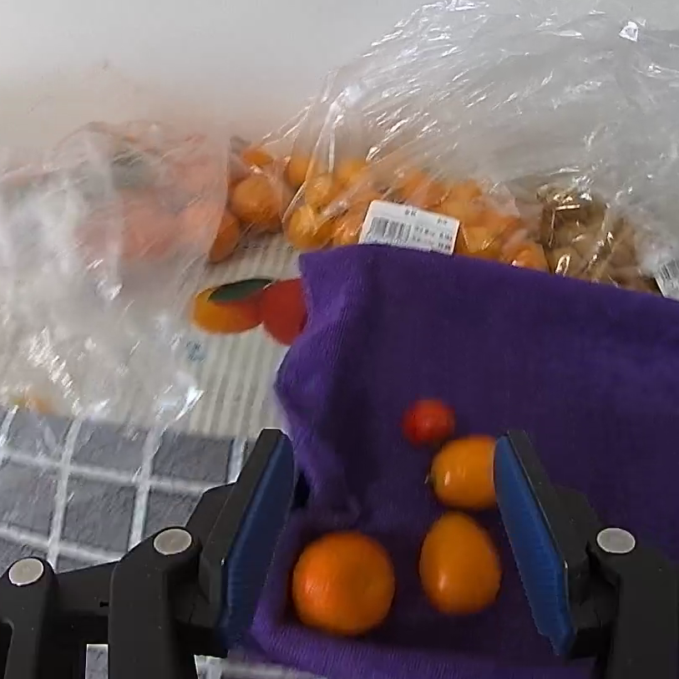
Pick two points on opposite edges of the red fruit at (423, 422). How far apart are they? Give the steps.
Actual span: about 2.3 cm
Edges: (403, 422), (454, 422)
Span in pixels = 454 - 403 = 51 px
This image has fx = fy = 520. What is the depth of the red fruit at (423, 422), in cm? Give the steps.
Depth = focal length * actual span / span in pixels = 520 * 2.3 / 51 = 23.5 cm
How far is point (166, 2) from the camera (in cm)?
29.2
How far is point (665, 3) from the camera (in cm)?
28.1
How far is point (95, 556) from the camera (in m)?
0.180
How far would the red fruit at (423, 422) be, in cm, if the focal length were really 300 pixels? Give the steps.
Depth = focal length * actual span / span in pixels = 300 * 2.3 / 51 = 13.5 cm
